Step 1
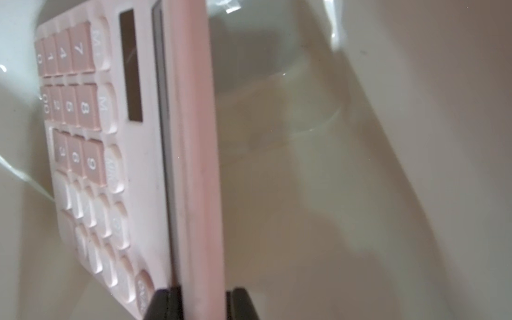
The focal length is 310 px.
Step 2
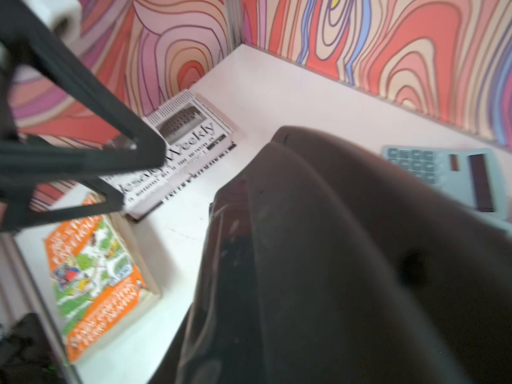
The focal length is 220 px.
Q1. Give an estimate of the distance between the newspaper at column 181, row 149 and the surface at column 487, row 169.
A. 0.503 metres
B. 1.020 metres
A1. A

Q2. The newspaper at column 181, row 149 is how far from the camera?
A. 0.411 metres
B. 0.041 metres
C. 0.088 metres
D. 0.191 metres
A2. A

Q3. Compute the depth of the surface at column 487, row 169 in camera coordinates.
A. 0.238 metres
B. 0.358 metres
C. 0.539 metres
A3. B

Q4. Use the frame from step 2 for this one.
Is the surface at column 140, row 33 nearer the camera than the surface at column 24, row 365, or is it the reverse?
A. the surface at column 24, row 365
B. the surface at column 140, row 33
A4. A

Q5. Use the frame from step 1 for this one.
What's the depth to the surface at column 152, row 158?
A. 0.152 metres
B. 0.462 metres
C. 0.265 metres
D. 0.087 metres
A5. D

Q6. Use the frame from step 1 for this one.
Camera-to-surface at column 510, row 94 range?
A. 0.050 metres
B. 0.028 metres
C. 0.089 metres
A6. C

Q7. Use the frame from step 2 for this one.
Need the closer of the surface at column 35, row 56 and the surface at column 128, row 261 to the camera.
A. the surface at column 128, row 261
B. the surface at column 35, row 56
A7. B

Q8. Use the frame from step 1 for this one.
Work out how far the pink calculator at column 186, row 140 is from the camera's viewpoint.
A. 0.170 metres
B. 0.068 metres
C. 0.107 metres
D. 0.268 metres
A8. B

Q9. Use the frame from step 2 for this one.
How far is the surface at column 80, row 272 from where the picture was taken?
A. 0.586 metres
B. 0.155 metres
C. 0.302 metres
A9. C

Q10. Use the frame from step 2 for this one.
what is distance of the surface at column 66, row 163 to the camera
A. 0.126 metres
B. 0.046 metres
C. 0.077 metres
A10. C

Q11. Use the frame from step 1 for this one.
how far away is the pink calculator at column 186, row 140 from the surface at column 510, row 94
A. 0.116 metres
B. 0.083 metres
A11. B

